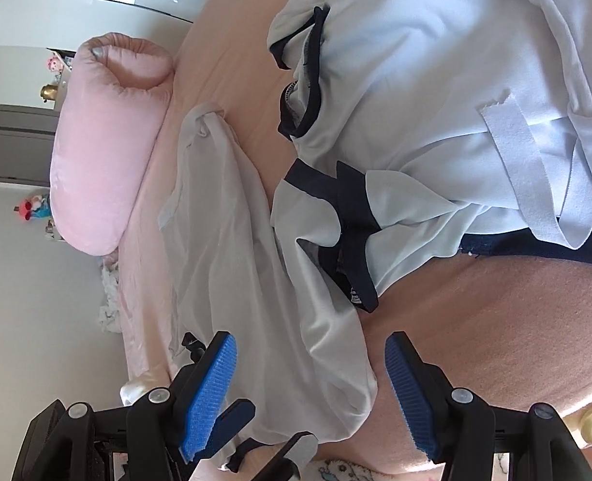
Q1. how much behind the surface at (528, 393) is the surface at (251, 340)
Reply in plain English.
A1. 0.130 metres.

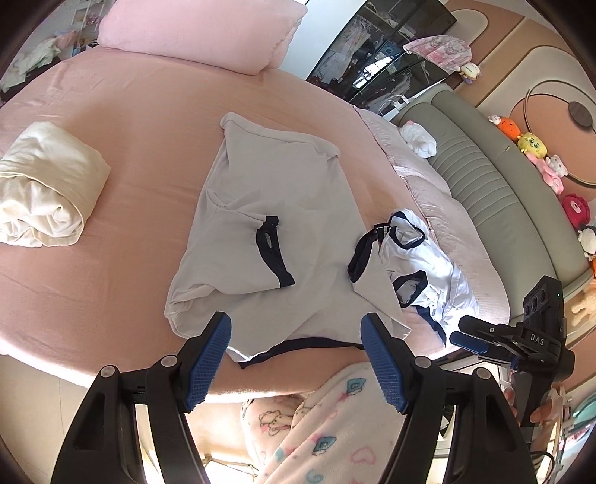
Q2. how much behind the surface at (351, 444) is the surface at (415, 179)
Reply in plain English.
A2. 0.676 metres.

